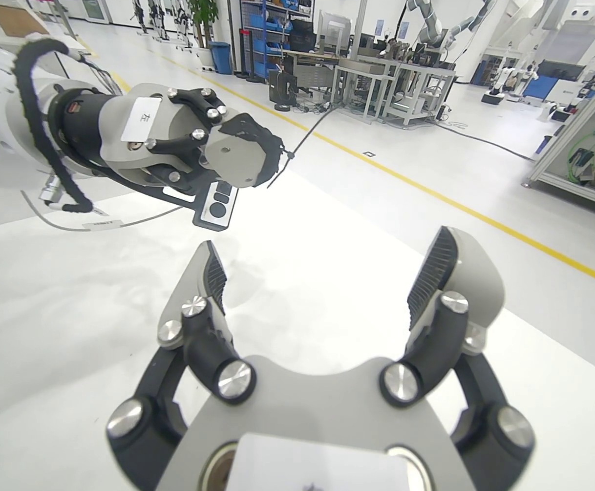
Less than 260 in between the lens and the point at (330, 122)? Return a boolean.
True

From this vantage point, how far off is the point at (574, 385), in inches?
9.7 in

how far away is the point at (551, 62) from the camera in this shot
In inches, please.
135.4 in

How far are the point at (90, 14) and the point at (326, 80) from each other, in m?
5.402 m

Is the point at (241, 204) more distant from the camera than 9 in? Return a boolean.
True

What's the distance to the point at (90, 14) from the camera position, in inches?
181.7 in

